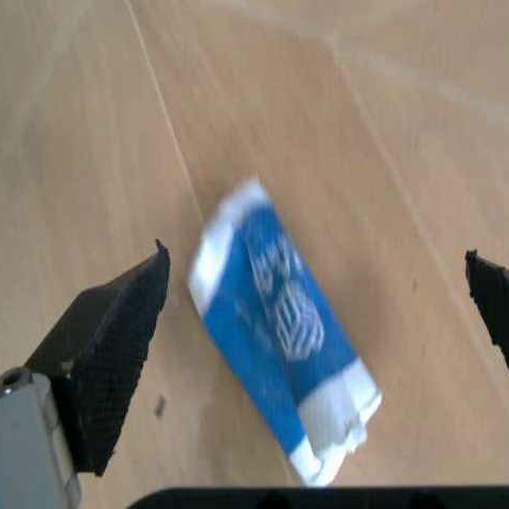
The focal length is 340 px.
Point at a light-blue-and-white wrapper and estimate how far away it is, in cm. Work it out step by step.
Pixel: (269, 320)
Edges: (230, 365), (330, 307)
Apparent size = sqrt((330 - 230)^2 + (365 - 307)^2) = 116 px
Real size ≈ 6.7 cm
Distance = focal length * real size / apparent size = 340 * 6.7 / 116 = 19.6 cm
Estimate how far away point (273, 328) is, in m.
0.20
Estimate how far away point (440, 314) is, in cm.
24.4
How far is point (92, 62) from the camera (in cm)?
27.7
